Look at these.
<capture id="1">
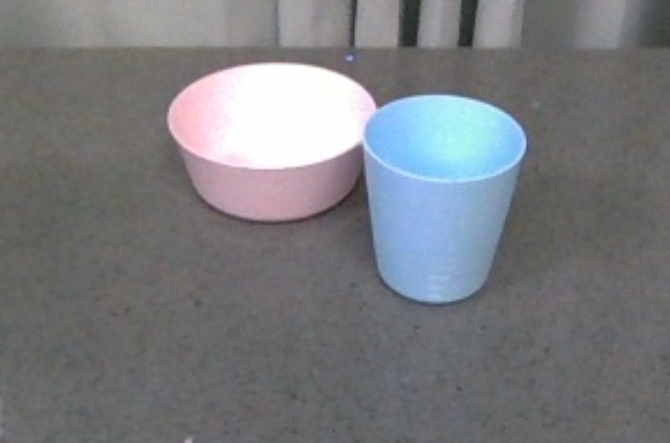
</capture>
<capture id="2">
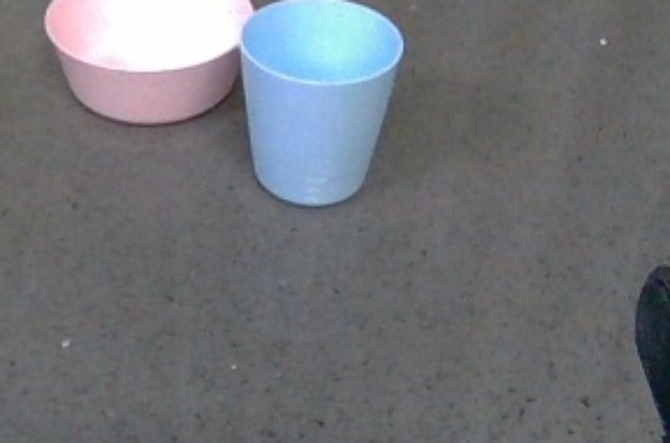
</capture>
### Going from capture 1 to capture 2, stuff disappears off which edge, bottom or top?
top

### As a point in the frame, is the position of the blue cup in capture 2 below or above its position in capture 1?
above

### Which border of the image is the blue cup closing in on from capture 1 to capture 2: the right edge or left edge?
left edge

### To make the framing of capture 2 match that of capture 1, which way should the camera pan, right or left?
left

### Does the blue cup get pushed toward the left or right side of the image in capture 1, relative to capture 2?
right

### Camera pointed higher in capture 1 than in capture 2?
yes

